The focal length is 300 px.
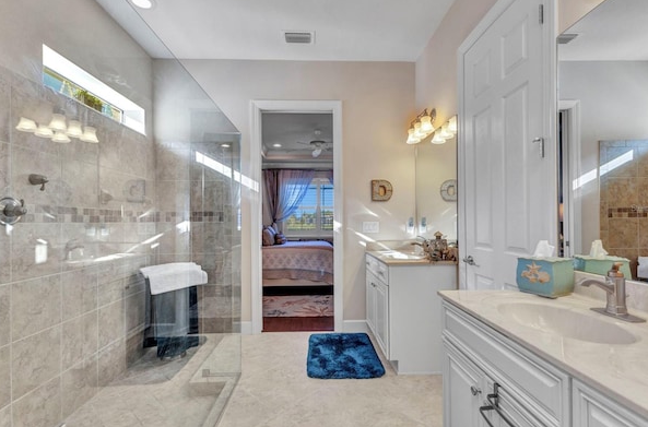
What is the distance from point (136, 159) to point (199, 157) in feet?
1.39

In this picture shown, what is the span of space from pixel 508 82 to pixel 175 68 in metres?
2.11

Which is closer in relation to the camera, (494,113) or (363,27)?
(494,113)

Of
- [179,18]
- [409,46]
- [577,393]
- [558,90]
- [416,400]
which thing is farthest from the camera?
[409,46]

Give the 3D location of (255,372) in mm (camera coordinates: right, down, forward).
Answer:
(-524, 1206, 2292)

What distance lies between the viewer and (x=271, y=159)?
6858 millimetres

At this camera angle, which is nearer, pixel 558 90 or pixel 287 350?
pixel 558 90

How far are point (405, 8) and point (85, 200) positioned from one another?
8.33 ft

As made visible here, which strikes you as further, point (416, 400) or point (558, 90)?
point (416, 400)

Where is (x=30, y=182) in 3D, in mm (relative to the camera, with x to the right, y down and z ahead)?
(-1350, -142, 1356)

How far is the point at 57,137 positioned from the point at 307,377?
213 centimetres

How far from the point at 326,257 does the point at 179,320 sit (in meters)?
2.68

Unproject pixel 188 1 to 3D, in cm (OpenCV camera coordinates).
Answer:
(-101, -158, 218)

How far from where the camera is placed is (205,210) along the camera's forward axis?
91.5 inches

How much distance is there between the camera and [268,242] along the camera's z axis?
5.26m

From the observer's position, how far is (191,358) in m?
2.07

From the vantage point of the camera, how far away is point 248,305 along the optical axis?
3.01 meters

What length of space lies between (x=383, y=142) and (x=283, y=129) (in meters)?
2.45

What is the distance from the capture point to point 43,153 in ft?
4.61

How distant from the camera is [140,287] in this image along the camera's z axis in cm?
206

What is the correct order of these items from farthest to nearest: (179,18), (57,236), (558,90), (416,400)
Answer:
(179,18) → (416,400) → (57,236) → (558,90)

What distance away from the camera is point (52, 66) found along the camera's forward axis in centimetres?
147

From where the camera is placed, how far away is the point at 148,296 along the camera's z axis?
6.91ft
